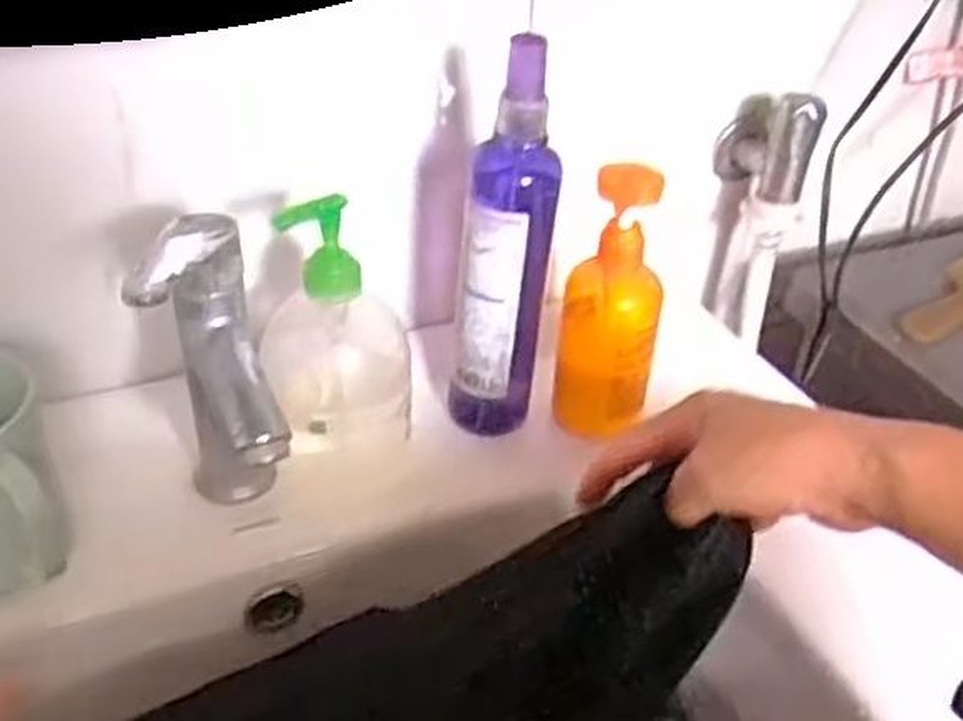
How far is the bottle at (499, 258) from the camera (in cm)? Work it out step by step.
Edge pixels: (537, 32), (478, 434)
Actual span ~ 22.8 cm
Span in the image = sqrt((537 - 478)**2 + (434 - 32)**2) = 406 px
Focal length ~ 990 px
Distance from the camera = focal length * actual span / span in the image = 990 * 22.8 / 406 = 55.6 cm
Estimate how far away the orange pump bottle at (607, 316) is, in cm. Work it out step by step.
Edge pixels: (637, 162), (589, 438)
Actual span ~ 15.8 cm
Span in the image = sqrt((637 - 589)**2 + (438 - 162)**2) = 280 px
Distance from the camera = focal length * actual span / span in the image = 990 * 15.8 / 280 = 55.9 cm
